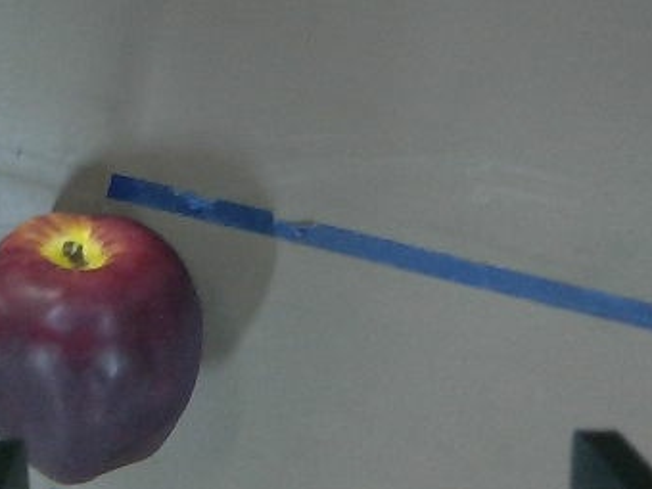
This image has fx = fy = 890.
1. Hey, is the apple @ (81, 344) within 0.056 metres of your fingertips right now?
No.
